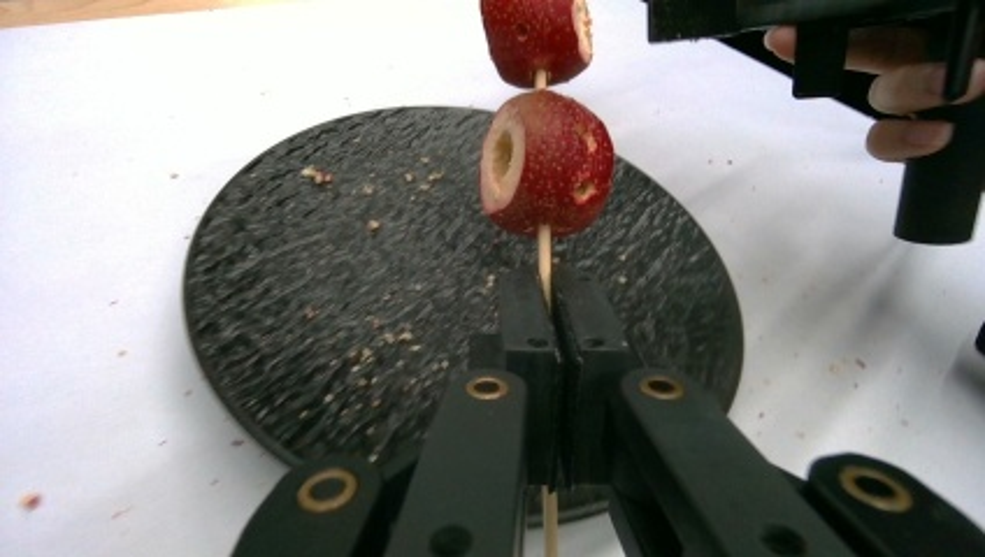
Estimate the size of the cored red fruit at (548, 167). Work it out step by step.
Actual span ~ 2.5 cm
Edge pixels: (548, 91), (548, 223)
Span in pixels = 223 - 91 = 132 px
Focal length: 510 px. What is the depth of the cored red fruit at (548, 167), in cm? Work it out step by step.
Distance from the camera = focal length * actual span / span in pixels = 510 * 2.5 / 132 = 9.7 cm
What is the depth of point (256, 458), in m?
0.15
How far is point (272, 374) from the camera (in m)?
0.15
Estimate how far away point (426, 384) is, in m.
0.17
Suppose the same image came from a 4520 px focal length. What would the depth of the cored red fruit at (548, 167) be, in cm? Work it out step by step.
Distance from the camera = focal length * actual span / span in pixels = 4520 * 2.5 / 132 = 85.6 cm
